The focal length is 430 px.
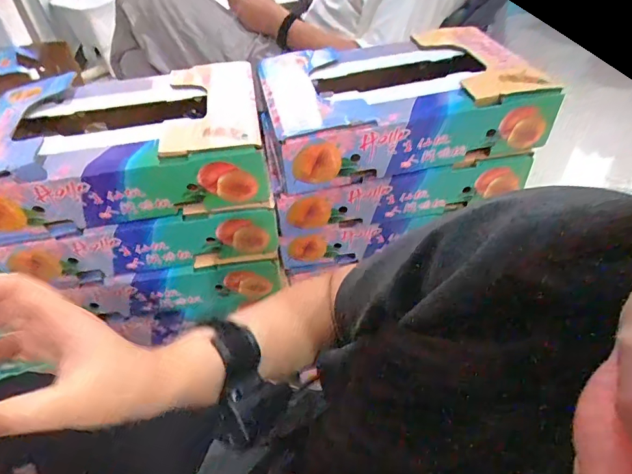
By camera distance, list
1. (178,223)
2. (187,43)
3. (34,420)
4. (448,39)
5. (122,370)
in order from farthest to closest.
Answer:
(187,43)
(448,39)
(178,223)
(122,370)
(34,420)

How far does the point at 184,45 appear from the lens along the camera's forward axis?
0.973 m

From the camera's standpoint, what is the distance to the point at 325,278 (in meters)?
0.439

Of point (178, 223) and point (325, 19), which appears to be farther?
point (325, 19)

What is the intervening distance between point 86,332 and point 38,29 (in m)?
2.193

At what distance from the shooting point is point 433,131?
598 millimetres

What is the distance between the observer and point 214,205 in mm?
614

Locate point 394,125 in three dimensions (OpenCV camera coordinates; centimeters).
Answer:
(10.6, -15.1, 58.2)

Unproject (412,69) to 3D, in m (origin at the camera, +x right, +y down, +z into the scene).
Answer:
(0.167, -0.289, 0.745)

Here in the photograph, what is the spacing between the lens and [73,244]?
613 millimetres

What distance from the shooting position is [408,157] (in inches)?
24.30

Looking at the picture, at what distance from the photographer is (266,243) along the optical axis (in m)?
0.687

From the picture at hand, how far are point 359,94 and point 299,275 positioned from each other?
0.344m

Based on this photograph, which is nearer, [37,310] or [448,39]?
[37,310]

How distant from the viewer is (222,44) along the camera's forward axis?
37.35 inches

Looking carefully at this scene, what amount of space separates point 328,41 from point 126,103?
0.629 m

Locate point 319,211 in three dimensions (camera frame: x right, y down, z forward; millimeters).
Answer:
(6, -40, 679)

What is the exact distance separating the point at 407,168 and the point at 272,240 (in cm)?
23.6

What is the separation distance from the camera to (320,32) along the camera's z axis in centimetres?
106.8

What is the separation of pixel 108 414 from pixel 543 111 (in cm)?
64.7

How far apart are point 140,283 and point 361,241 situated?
37.3 centimetres

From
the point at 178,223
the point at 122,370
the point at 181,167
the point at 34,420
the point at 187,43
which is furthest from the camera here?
the point at 187,43
